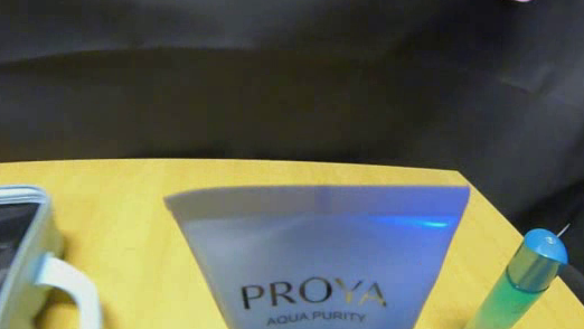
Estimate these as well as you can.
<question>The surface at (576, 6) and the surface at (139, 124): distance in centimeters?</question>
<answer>72.1 centimetres.</answer>
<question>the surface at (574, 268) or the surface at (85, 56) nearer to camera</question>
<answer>The surface at (85, 56).</answer>
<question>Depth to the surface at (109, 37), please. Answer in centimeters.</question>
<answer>40.3 centimetres.</answer>
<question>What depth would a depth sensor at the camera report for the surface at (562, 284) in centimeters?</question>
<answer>35.5 centimetres.</answer>
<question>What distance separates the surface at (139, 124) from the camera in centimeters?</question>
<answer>47.1 centimetres.</answer>
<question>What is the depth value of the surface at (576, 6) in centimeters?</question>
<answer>40.4 centimetres.</answer>
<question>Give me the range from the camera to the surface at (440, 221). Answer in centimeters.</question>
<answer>6.4 centimetres.</answer>
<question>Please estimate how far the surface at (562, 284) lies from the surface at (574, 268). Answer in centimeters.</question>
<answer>27.4 centimetres.</answer>
